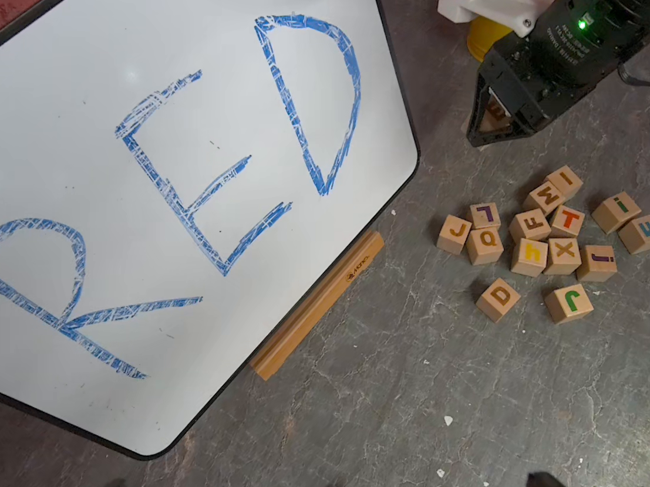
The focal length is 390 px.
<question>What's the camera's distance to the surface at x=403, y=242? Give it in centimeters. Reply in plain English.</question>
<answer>The estimated depth of the surface at x=403, y=242 from the camera is 49.3 cm.</answer>
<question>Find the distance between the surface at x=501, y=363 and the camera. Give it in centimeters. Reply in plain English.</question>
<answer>The surface at x=501, y=363 appears at a camera distance of 41.9 cm.</answer>
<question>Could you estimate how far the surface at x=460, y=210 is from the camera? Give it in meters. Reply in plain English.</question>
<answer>From the viewpoint of this photo, the surface at x=460, y=210 is 0.503 m away.</answer>
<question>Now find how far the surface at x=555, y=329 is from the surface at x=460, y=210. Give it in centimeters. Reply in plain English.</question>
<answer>The distance from the surface at x=460, y=210 to the surface at x=555, y=329 is 16.9 cm.</answer>
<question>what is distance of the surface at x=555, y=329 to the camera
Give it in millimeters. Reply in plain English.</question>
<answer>Measured from the camera, the surface at x=555, y=329 is 429 mm away.</answer>
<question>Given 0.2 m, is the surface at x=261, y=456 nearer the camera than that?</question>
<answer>Nope</answer>
